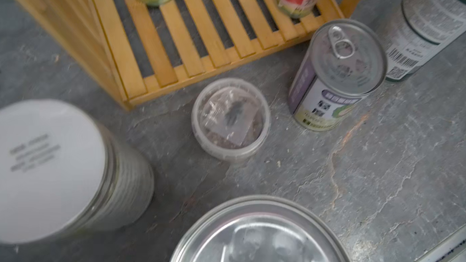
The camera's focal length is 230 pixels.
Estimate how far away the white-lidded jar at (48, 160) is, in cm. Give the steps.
Real size ~ 8.2 cm
Opposite edges: (39, 99), (59, 234)
Size in pixels = sqrt((59 - 39)**2 + (234 - 99)**2) = 136 px
Distance from the camera = focal length * real size / size in pixels = 230 * 8.2 / 136 = 13.9 cm
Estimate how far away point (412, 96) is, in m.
0.303
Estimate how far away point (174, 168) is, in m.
0.242
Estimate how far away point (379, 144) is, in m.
0.281
